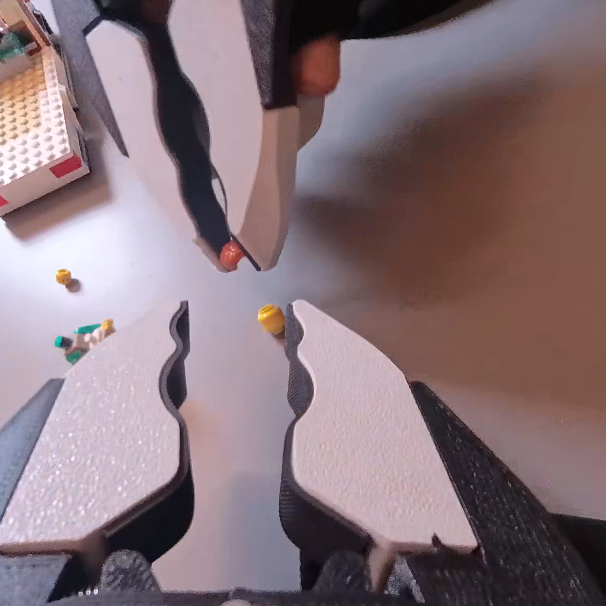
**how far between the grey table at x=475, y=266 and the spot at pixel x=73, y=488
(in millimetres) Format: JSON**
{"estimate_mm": 162}

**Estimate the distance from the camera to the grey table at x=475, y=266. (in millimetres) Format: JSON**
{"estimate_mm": 181}

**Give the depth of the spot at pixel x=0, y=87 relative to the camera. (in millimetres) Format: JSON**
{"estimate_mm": 269}

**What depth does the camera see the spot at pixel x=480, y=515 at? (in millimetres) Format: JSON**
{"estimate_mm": 69}

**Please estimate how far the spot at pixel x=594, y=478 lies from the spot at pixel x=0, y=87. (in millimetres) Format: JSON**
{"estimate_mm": 372}

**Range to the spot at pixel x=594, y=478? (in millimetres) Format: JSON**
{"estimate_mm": 141}

